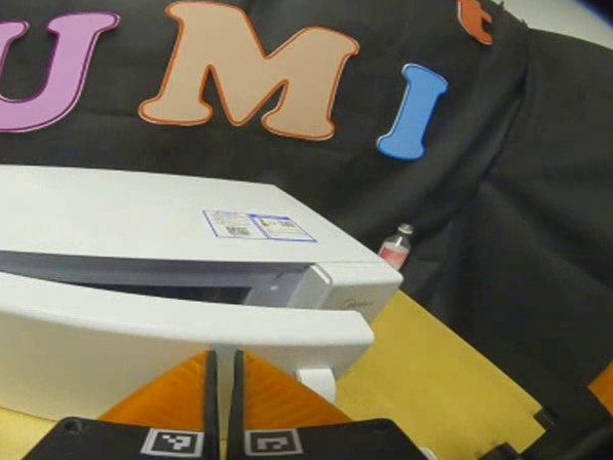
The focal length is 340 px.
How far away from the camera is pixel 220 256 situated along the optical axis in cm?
18.8

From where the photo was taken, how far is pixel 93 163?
1.389 ft

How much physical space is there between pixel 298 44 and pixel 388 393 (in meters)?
0.61

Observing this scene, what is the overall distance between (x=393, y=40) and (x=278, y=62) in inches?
10.80

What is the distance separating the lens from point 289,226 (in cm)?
27.2

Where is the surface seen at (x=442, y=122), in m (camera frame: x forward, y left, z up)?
(0.650, -0.312, 0.262)

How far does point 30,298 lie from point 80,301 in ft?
0.08

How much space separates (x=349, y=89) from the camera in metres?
0.56

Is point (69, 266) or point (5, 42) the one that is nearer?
point (69, 266)

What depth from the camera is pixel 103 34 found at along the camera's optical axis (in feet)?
1.10

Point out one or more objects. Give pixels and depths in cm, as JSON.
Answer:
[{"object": "white microwave", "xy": [106, 216], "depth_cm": 19.6}, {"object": "bottle", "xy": [395, 246], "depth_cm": 66.2}]

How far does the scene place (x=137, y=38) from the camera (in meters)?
0.36

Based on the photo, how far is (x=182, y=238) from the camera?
19.6 cm

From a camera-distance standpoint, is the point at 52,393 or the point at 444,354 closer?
the point at 52,393

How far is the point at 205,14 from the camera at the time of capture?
0.38 m

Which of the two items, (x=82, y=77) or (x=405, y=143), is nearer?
(x=82, y=77)

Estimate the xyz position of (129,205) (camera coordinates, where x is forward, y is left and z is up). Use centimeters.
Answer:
(22.7, 13.6, 2.2)

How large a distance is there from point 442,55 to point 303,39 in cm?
31.8
